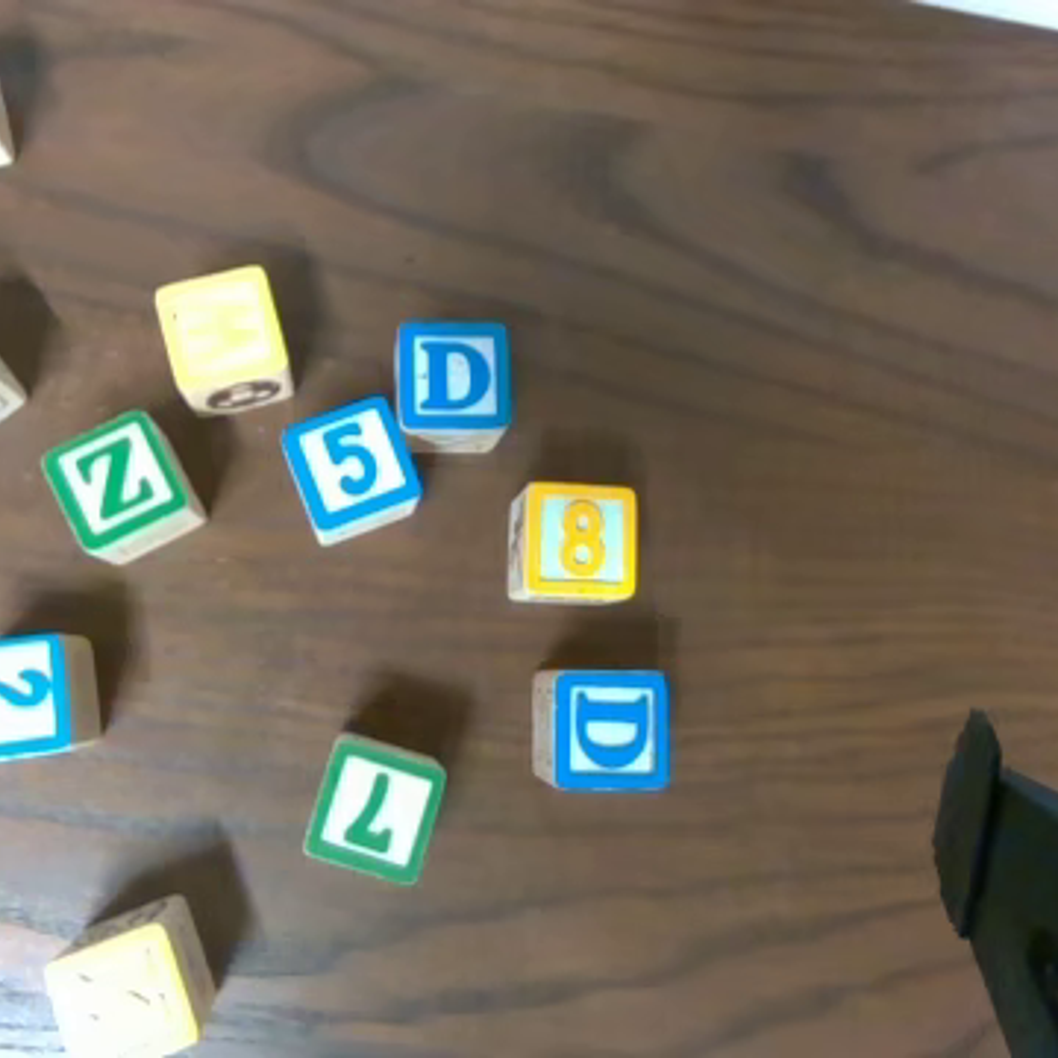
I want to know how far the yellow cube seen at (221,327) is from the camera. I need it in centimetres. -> 25.9
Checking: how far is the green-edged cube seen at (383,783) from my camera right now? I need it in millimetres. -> 245
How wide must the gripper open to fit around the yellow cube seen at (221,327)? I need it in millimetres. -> 31
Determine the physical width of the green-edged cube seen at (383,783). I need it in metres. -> 0.029
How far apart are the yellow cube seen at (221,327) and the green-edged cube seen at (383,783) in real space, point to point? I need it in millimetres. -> 129
